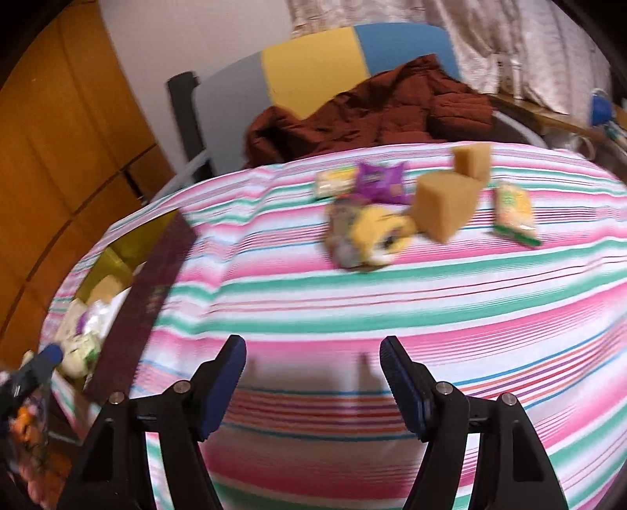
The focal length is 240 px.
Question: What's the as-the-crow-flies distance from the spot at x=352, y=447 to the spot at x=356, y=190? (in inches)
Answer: 10.2 inches

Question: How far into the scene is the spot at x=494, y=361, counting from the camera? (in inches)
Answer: 4.8 inches

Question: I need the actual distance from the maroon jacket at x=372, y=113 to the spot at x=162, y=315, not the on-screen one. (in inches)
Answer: 34.2 inches

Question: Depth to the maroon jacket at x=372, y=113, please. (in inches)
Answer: 27.8 inches

